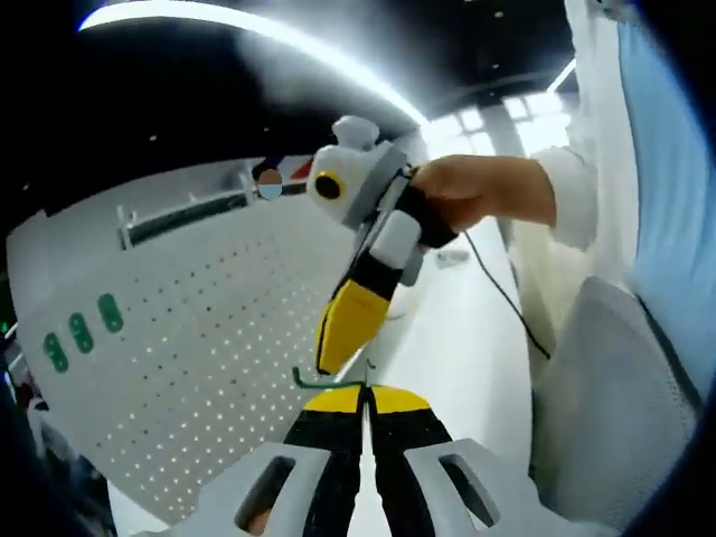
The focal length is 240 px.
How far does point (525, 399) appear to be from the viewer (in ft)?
0.757

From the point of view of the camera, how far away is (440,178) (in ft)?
0.546

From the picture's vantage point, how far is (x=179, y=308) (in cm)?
23.0

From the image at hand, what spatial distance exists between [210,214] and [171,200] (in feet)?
1.884

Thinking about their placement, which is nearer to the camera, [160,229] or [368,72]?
[160,229]

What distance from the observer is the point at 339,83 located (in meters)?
2.337

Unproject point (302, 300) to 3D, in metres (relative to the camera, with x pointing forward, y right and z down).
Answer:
(0.416, -0.106, 0.048)

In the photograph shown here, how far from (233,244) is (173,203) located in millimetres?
2846

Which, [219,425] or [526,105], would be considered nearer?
[219,425]

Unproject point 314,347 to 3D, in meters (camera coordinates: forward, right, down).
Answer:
(0.416, -0.086, 0.135)

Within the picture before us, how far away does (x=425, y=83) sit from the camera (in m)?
2.939

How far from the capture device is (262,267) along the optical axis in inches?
13.93

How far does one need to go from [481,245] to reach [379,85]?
296.6cm

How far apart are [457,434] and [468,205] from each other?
0.274 metres

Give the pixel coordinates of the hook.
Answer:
(316, 385)

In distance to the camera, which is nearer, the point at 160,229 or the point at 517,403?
the point at 517,403

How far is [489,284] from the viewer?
0.566 metres

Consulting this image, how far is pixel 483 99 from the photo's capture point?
3405 mm

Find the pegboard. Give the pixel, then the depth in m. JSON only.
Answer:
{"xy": [201, 336], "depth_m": 0.249}
